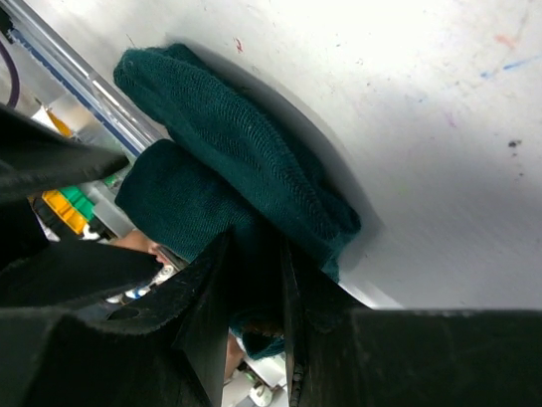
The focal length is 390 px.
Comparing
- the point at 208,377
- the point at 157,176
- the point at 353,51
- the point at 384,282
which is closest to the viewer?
the point at 353,51

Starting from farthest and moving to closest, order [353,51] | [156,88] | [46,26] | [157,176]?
[46,26] > [157,176] > [156,88] > [353,51]

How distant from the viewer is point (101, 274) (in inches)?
6.31

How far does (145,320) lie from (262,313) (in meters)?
0.07

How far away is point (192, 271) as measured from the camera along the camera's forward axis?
101 mm

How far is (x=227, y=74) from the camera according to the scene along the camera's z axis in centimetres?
9.6

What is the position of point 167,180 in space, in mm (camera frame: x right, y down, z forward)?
(-39, -9, 146)

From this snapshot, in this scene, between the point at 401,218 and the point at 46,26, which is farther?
the point at 46,26

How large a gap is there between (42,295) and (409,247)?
5.49 inches

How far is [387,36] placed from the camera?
0.05 metres

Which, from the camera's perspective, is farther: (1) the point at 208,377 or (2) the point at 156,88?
(2) the point at 156,88

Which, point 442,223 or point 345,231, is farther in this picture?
point 345,231

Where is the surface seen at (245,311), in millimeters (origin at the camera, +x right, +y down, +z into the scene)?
(-9, 36, 133)

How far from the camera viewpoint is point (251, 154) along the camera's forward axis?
10.1cm

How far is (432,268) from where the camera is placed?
0.10 meters

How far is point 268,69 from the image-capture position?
81mm

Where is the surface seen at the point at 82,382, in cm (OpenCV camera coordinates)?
(-1.8, 1.7, 3.7)

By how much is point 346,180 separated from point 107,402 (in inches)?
2.63

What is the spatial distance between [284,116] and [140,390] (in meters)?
0.06

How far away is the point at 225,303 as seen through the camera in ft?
0.36

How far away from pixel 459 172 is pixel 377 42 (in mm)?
25

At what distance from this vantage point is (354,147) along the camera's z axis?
0.08 meters
